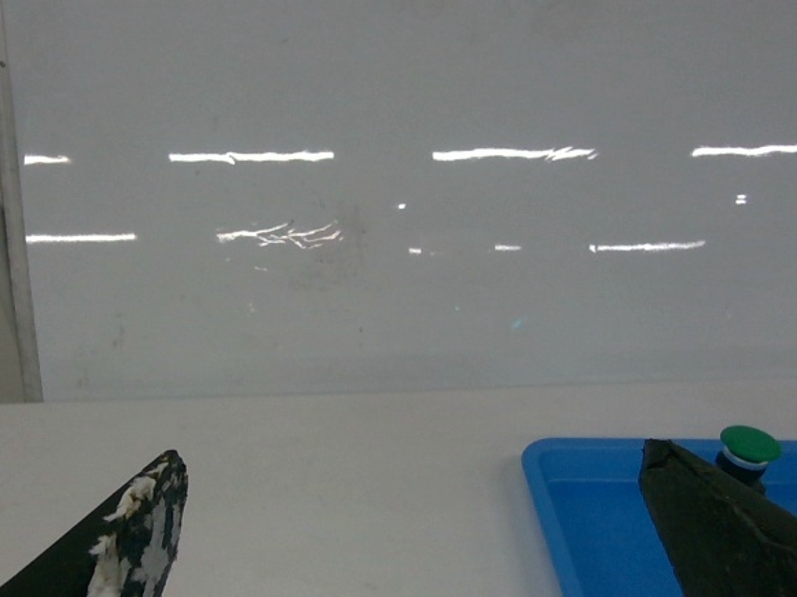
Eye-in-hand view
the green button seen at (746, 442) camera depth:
41 cm
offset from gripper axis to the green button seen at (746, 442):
27 cm right / 20 cm down
